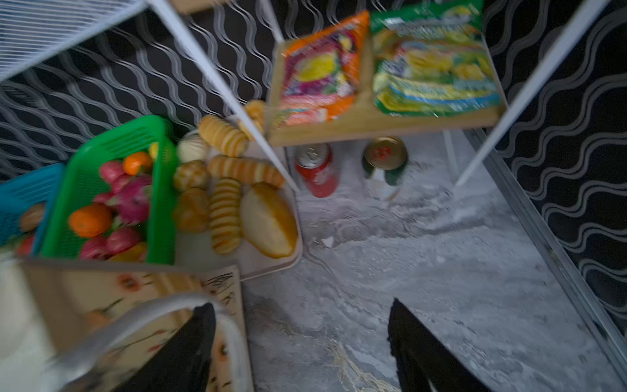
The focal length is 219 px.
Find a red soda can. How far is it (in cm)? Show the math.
Location: (317, 172)
Edges: (299, 175), (333, 167)
Size in pixels = sqrt((333 - 299)^2 + (175 - 167)^2) = 35 px
Real size ≈ 5.5 cm
Depth = focal length * real size / size in pixels = 219 * 5.5 / 35 = 34.4 cm
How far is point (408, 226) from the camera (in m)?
0.372
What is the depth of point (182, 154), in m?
0.518
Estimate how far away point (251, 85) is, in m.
0.506
